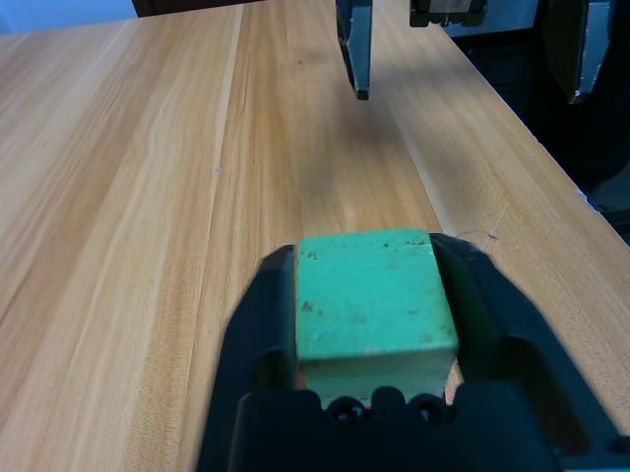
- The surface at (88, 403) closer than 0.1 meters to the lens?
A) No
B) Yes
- A
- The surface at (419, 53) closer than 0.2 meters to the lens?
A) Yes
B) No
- B
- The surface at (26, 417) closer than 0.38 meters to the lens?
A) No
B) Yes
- B
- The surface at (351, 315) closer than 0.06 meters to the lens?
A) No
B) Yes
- A
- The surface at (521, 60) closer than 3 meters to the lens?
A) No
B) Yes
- B
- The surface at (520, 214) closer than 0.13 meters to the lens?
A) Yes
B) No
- B
